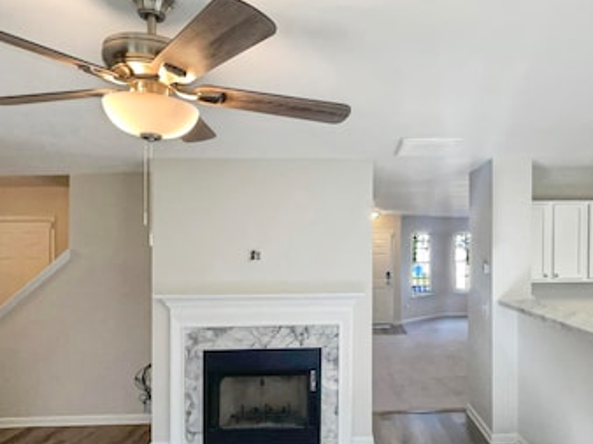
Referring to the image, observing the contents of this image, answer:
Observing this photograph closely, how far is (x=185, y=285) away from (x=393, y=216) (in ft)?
21.8

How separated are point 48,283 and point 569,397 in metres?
4.63

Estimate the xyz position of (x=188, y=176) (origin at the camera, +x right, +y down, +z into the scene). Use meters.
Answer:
(-0.85, -0.36, 4.12)

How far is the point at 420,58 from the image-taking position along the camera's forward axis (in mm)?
1955

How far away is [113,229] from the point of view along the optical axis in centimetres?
483

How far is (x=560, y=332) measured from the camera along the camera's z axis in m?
2.88

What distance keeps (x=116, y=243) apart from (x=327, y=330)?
2277 millimetres

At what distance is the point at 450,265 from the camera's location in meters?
10.9

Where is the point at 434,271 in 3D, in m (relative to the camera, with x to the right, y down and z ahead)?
(3.32, 1.18, 10.71)

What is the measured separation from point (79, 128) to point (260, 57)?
1.78 m

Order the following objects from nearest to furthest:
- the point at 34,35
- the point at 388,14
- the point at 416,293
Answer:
the point at 388,14 < the point at 34,35 < the point at 416,293

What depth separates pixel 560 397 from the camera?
283cm

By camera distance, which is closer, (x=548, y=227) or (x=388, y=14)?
(x=388, y=14)

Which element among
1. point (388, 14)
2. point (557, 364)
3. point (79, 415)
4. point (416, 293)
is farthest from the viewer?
point (416, 293)

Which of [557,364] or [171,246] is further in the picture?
[171,246]

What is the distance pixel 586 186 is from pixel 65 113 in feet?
14.4

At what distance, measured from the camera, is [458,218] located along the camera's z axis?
35.4ft

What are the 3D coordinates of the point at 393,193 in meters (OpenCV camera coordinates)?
(1.39, -0.37, 6.40)

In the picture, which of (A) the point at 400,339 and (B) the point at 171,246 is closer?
(B) the point at 171,246

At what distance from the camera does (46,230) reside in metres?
5.83

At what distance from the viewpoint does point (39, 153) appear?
4.06 m

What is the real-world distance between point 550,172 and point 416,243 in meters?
6.29

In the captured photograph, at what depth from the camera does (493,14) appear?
159 cm
